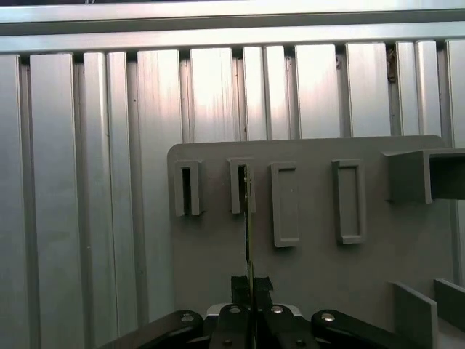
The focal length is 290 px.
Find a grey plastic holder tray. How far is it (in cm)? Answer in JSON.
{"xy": [346, 241], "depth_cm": 19.9}
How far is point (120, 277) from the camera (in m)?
0.213
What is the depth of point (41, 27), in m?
0.214
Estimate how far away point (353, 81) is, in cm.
22.0
